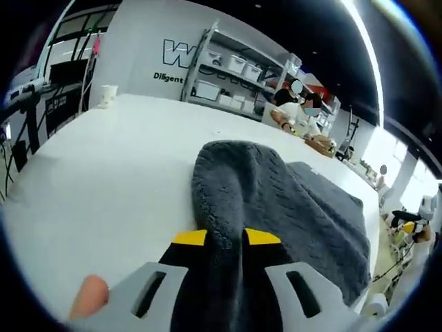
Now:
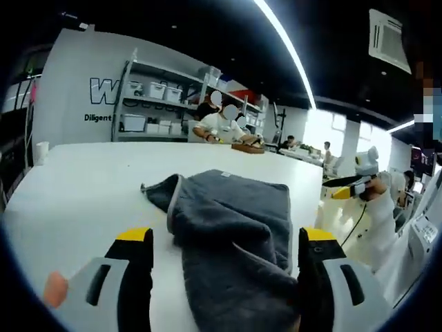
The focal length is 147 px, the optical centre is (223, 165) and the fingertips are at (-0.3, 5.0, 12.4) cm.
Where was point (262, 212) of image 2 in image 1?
[351, 223]
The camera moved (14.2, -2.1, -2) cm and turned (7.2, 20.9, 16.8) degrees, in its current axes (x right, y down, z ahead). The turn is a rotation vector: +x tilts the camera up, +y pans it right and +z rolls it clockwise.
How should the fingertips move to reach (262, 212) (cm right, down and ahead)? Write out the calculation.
Match in image 1: (351, 223)
Lens distortion: too large to triangulate
Estimated depth ≈ 32.9 cm
Right of the camera ≈ 9.1 cm
Down from the camera ≈ 11.2 cm
From the fingertips = (right, down, depth) - fingertips = (9.1, 11.2, 32.9) - (-0.3, 5.0, 12.4) = (9.4, 6.2, 20.5) cm
Would closing now pinch that exact spot? no
